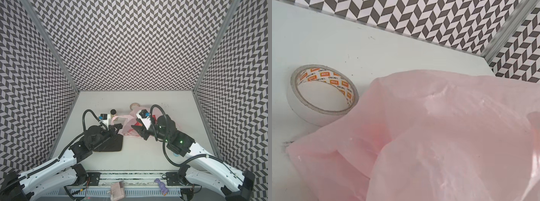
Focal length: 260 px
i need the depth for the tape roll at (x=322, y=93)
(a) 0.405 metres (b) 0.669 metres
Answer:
(a) 0.405 metres
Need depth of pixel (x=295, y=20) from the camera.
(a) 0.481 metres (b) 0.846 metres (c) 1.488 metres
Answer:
(a) 0.481 metres
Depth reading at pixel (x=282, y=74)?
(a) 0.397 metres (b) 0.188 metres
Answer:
(a) 0.397 metres
